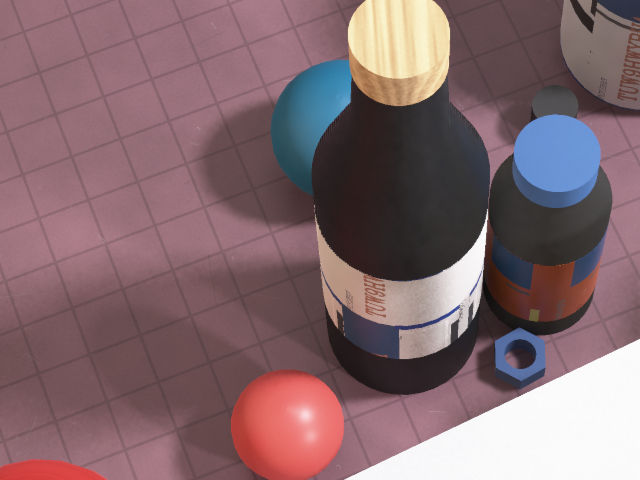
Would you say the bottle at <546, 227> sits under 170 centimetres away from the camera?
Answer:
yes
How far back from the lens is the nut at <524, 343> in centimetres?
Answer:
79.8 centimetres
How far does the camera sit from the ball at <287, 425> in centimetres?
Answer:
75.1 centimetres
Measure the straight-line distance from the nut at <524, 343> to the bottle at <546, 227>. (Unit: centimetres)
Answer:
8.7 centimetres
